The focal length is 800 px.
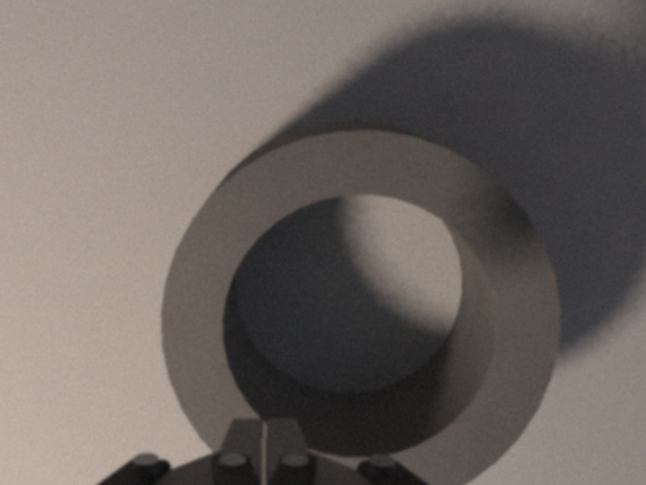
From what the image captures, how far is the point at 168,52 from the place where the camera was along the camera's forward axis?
0.254m

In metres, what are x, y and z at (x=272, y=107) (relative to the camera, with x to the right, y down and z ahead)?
(-0.016, -0.044, 0.259)

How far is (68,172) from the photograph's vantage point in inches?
10.28

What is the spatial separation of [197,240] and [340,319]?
7.4 centimetres

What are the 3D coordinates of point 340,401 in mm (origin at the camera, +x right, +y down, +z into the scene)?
(6, 53, 272)

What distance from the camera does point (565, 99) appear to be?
262mm

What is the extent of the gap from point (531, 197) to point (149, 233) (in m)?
0.127

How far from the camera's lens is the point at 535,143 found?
264 millimetres

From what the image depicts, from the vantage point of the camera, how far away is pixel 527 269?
22.3 cm

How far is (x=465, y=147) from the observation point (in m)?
0.264

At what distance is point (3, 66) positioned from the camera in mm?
253

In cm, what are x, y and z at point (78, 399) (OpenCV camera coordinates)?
(-8.5, 5.5, 27.7)

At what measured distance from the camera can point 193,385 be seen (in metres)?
0.227

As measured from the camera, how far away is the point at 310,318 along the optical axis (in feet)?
0.899
